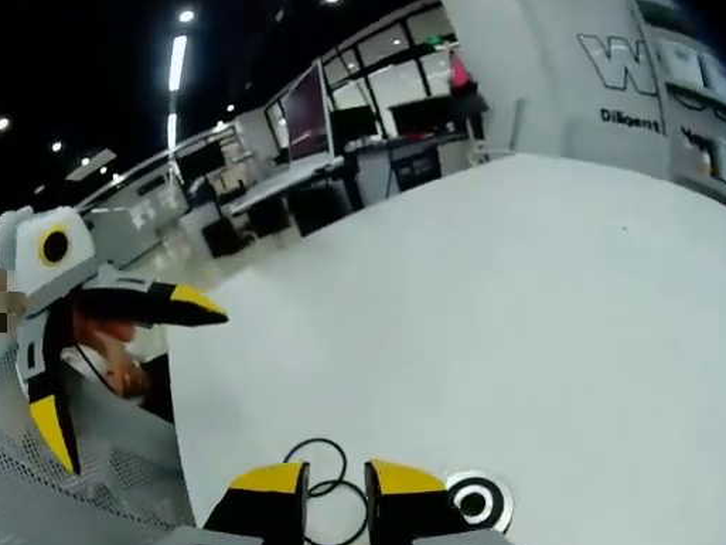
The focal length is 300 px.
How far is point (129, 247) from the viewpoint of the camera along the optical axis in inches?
154.04

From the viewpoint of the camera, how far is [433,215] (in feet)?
1.67

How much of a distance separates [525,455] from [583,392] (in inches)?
2.50

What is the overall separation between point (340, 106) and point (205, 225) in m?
2.66

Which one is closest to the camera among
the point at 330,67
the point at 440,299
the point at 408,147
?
the point at 440,299

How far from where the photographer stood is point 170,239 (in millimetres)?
4276

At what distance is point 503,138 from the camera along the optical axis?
79.20 inches

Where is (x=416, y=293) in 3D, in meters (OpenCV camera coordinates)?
(0.056, 0.021, 0.306)

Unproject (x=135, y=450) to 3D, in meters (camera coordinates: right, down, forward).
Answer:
(-0.187, 0.141, 0.159)

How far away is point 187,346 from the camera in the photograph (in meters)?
0.34

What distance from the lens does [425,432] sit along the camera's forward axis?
16.4 cm

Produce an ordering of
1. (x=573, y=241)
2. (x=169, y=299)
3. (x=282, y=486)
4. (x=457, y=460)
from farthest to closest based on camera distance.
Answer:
(x=573, y=241) > (x=169, y=299) > (x=457, y=460) > (x=282, y=486)

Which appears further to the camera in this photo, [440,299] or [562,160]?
[562,160]

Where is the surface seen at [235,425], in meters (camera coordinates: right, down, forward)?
(-0.102, 0.122, 0.202)

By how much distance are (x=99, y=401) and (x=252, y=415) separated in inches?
5.60

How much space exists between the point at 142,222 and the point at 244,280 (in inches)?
197.21

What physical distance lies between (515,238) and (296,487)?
15.10 inches

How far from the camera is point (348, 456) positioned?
160mm

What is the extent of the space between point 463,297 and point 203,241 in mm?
3824

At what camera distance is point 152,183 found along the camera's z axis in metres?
3.94

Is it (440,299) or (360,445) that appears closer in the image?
(360,445)

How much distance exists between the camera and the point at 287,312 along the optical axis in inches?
13.58
